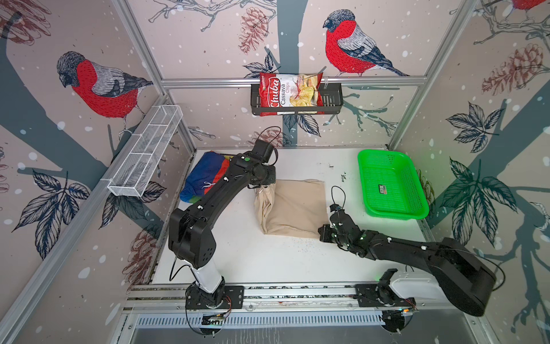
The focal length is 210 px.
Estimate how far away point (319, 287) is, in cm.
77.6
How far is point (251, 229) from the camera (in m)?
0.927
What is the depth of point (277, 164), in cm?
116.7
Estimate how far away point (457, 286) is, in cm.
41.5
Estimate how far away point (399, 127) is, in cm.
116.7
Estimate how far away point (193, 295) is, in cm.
74.5
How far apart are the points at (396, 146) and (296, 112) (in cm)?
71.2
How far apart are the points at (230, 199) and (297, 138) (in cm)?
78.6
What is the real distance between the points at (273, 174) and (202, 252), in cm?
37.2
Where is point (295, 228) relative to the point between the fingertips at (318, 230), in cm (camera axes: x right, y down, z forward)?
-10.1, -0.6, 0.5
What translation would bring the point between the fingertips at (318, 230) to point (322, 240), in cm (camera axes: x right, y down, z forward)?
-0.8, 0.6, -11.0
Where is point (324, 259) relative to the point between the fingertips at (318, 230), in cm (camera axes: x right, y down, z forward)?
1.6, 10.4, -4.8
